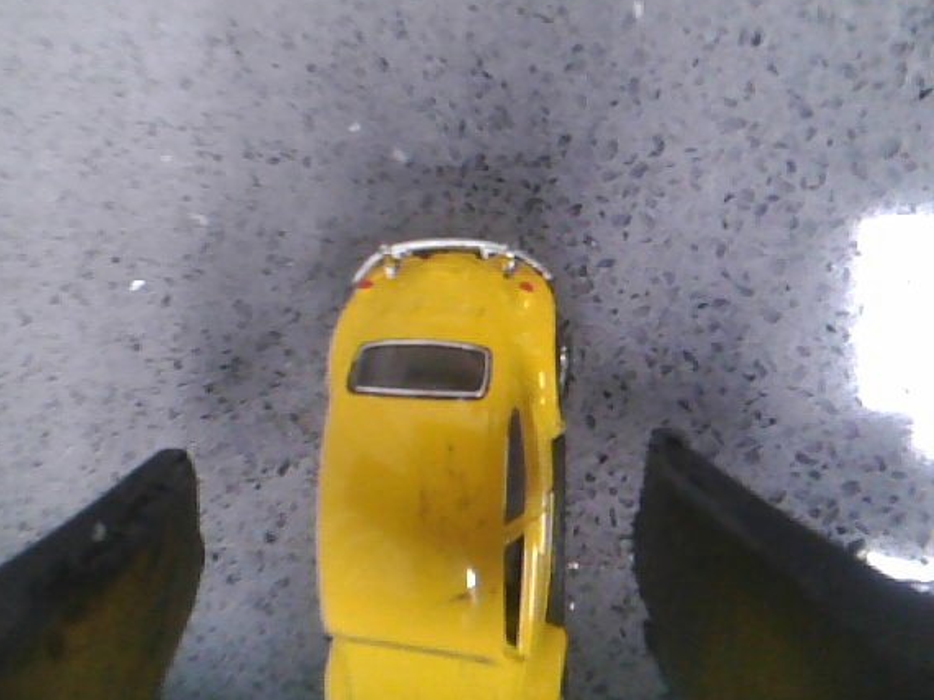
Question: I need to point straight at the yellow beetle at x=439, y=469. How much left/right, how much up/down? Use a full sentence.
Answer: Along its own axes, the gripper should go toward the yellow beetle at x=439, y=469 by 5 millimetres to the right and 4 millimetres up.

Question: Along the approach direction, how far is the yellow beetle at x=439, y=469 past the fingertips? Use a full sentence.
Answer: Along the tool axis, the yellow beetle at x=439, y=469 sits beyond the tool tip by 13 millimetres.

